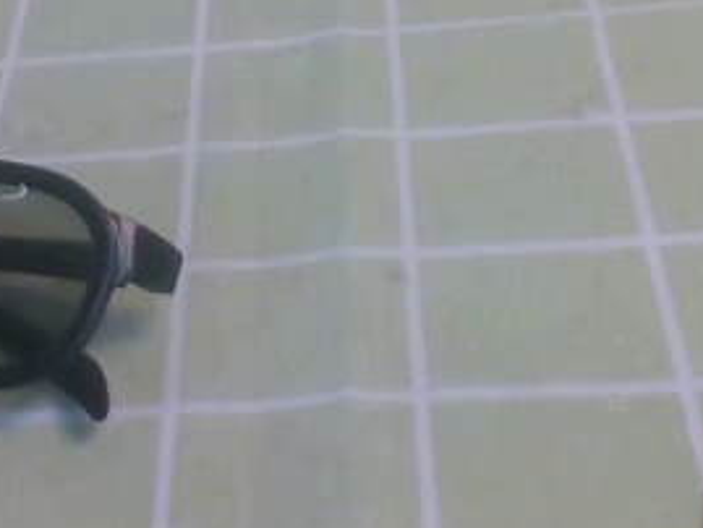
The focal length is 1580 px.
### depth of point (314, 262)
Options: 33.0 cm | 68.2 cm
33.0 cm

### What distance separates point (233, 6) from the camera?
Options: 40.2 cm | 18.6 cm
40.2 cm

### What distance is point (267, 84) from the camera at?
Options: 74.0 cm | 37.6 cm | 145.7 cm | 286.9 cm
37.6 cm

